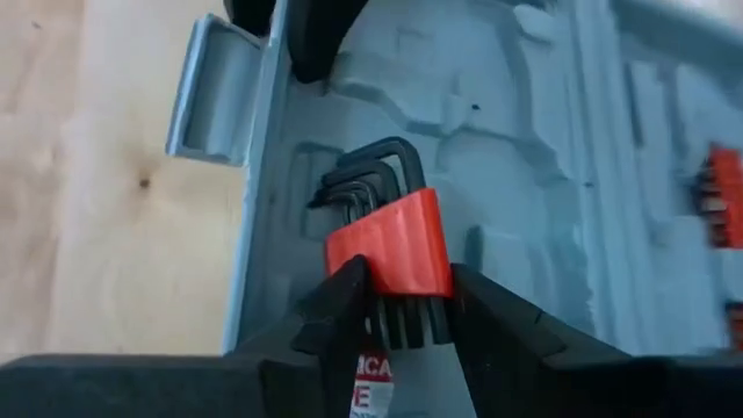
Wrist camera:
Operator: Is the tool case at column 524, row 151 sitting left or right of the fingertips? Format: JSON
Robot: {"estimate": "right"}
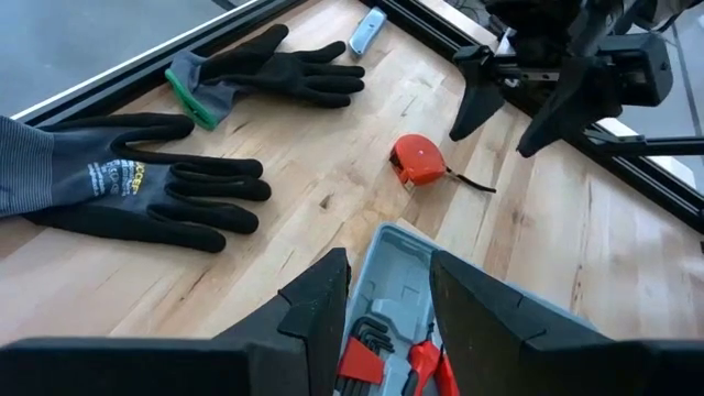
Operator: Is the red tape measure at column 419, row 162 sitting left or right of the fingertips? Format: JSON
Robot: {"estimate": "right"}
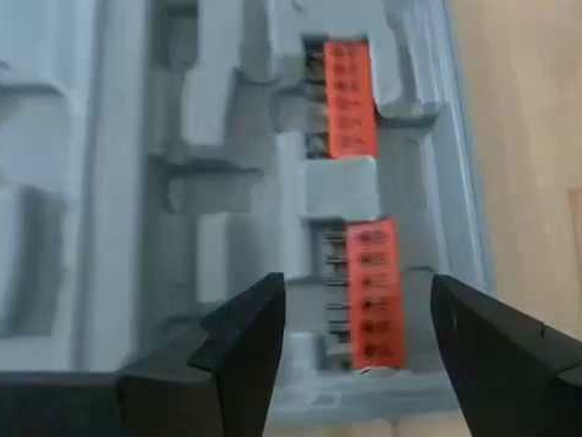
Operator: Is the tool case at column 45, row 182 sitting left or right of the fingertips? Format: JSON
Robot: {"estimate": "left"}
